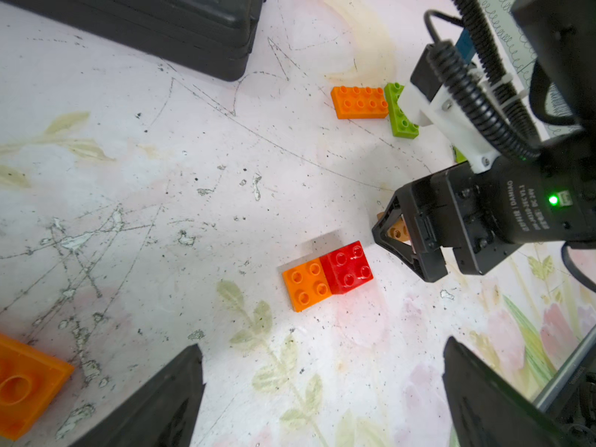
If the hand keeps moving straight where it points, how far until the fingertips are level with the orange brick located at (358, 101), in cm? Roughly 23.0cm.
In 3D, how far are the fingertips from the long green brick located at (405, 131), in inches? The gap is 10.2in.
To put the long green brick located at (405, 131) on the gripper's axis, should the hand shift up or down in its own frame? It's up.
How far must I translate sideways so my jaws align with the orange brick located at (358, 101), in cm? Approximately 3.6cm to the right.
